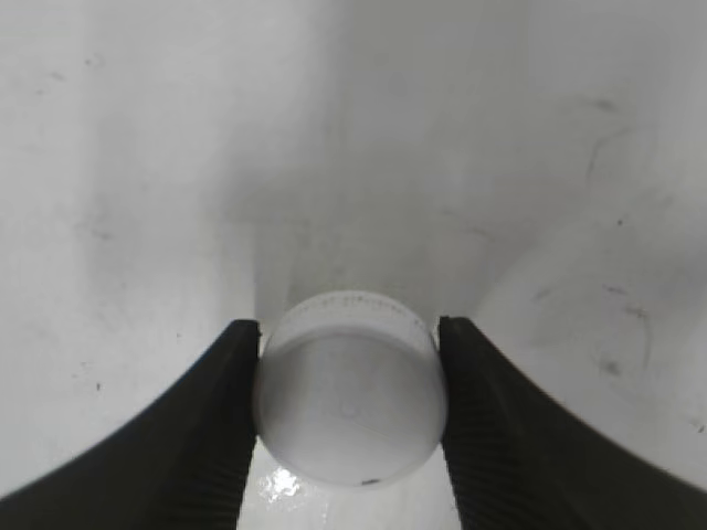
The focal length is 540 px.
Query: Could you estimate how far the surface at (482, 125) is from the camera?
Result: About 4.5 inches from the camera.
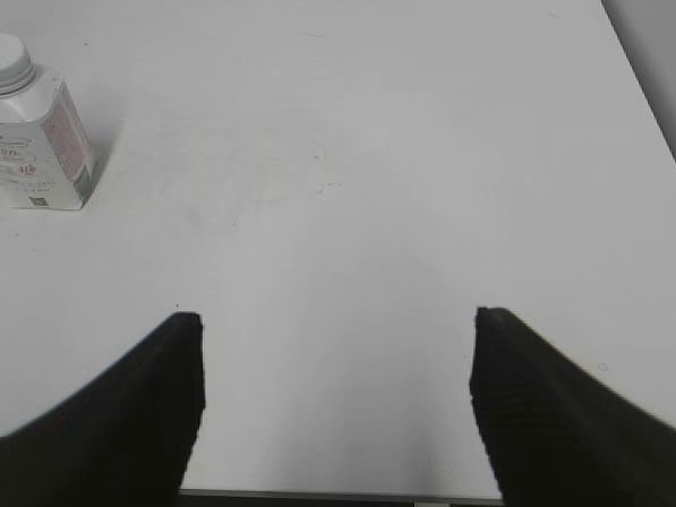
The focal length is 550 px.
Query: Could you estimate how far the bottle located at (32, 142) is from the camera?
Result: About 14.6 inches from the camera.
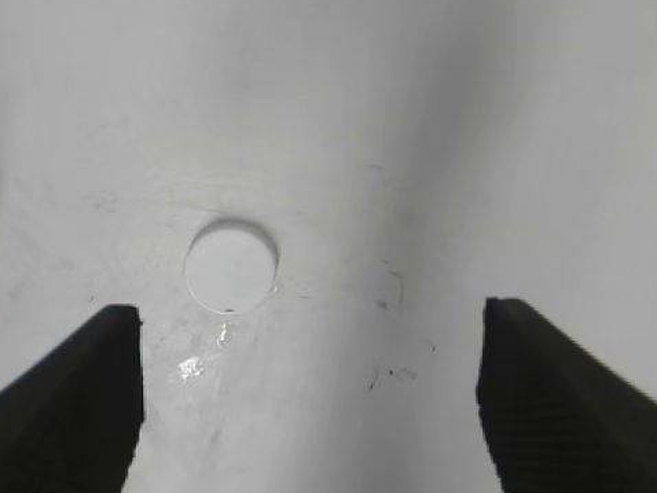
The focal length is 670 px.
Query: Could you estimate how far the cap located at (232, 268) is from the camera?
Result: About 11.7 inches from the camera.
